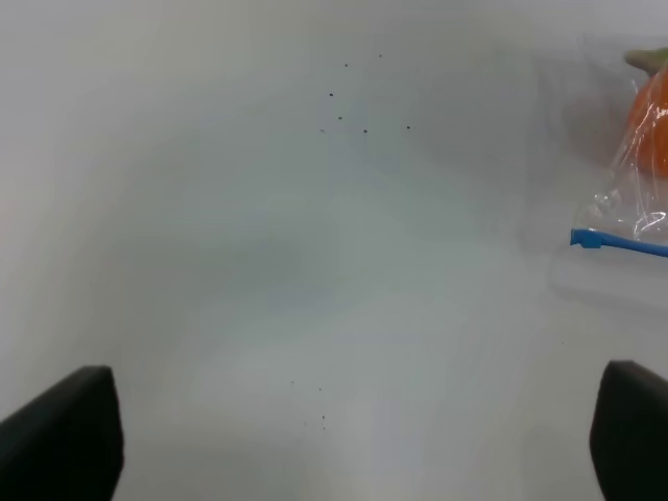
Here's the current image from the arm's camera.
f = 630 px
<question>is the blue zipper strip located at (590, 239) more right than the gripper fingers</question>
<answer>yes</answer>
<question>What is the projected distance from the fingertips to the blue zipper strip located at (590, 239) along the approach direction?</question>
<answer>296 mm along the approach axis.</answer>
